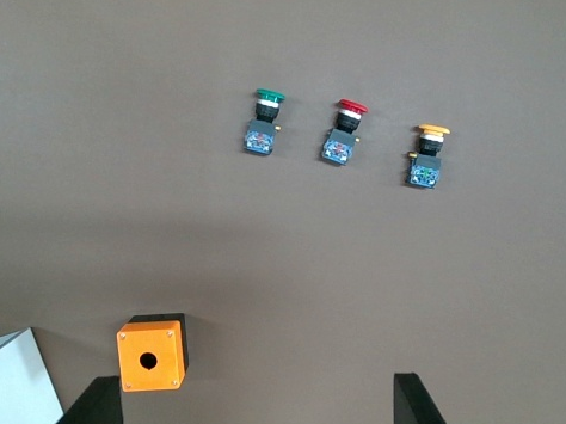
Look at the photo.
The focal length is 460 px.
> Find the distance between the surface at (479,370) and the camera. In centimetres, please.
63
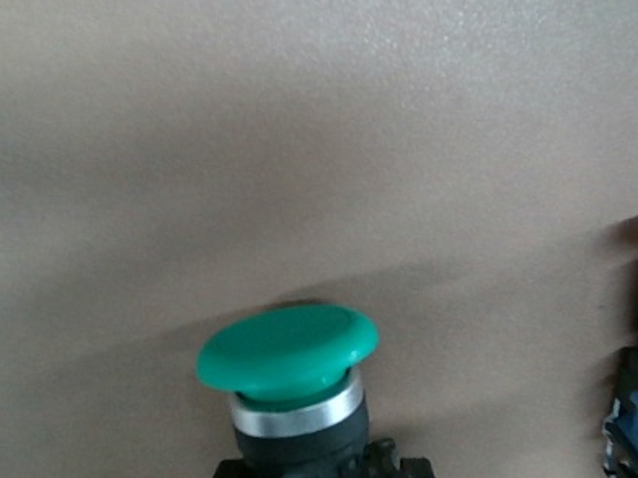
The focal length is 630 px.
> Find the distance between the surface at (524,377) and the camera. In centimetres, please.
16
